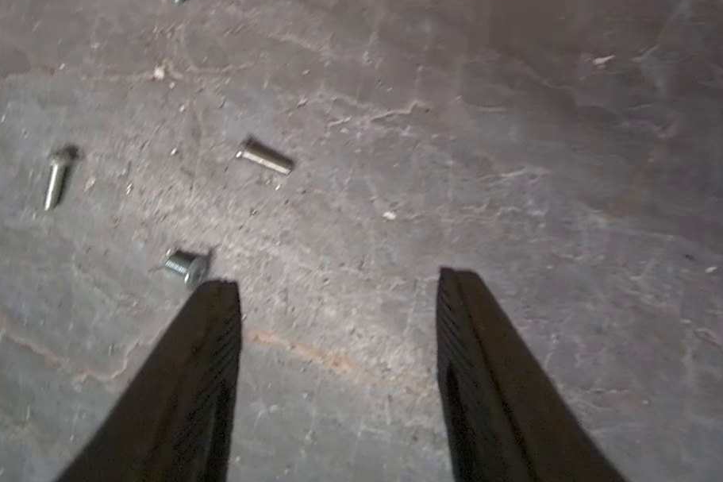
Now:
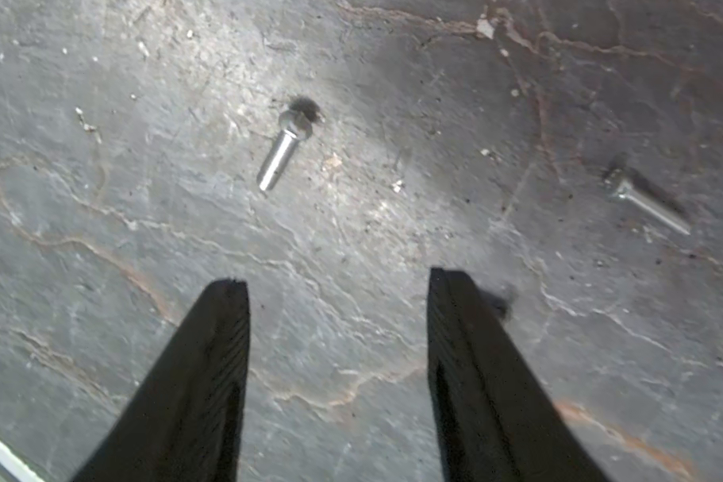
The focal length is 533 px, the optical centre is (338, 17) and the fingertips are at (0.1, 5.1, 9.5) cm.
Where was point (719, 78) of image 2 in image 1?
[286, 70]
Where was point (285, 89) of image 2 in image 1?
[57, 140]
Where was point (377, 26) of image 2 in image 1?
[102, 87]
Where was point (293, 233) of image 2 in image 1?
[72, 240]
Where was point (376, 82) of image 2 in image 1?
[106, 122]
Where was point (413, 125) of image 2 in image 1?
[131, 144]
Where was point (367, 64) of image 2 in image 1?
[100, 112]
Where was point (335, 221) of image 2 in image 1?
[96, 224]
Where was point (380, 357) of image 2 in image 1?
[138, 325]
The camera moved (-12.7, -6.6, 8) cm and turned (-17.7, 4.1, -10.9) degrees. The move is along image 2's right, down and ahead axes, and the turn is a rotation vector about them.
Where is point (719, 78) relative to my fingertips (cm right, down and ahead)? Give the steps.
Match in image 1: (286, 70)
Lens distortion: small
Corrected for the turn = (286, 70) rotated by (17.7, -4.1, 10.9) degrees = (252, -111)
Parallax in x = 252 - 719 = -467 px
Pixels from centre = 252 - 338 = -86 px
Depth = (focal length * move right - pixels from centre * move ahead) / parallax = (533 * (-12.7) - (-86) * 8) / (-467) = (-6769.1 - (-688)) / (-467) = -6081.1 / (-467) = 13.0 cm
Right of the camera = (x - centre x) * depth / focal length = (719 - 338) * 13.0 / 533 = 9.3 cm
Down from the camera = (y - centre y) * depth / focal length = (78 - 17) * 13.0 / 533 = 1.5 cm
From the fingertips = (right, down, depth) - fingertips = (9.3, 1.5, 13.0) - (0.1, 5.1, 9.5) = (9.2, -3.6, 3.5) cm
Would the fingertips close on that exact spot? no
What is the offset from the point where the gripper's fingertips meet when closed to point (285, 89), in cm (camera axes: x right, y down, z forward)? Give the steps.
Match in image 1: (57, 140)
Lens distortion: small
Corrected for the turn = (57, 140) rotated by (17.7, -4.1, 10.9) degrees = (6, -85)
Parallax in x = 6 - 285 = -279 px
Pixels from centre = 6 - 338 = -332 px
Depth = (focal length * move right - pixels from centre * move ahead) / parallax = (533 * (-12.7) - (-332) * 8) / (-279) = (-6769.1 - (-2656)) / (-279) = -4113.1 / (-279) = 14.7 cm
Right of the camera = (x - centre x) * depth / focal length = (285 - 338) * 14.7 / 533 = -1.5 cm
Down from the camera = (y - centre y) * depth / focal length = (89 - 17) * 14.7 / 533 = 2.0 cm
From the fingertips = (right, down, depth) - fingertips = (-1.5, 2.0, 14.7) - (0.1, 5.1, 9.5) = (-1.6, -3.1, 5.2) cm
Would the fingertips close on that exact spot? no
